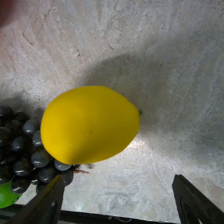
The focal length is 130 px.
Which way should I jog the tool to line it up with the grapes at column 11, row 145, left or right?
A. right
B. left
B
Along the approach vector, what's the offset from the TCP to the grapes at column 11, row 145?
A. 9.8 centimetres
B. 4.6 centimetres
B
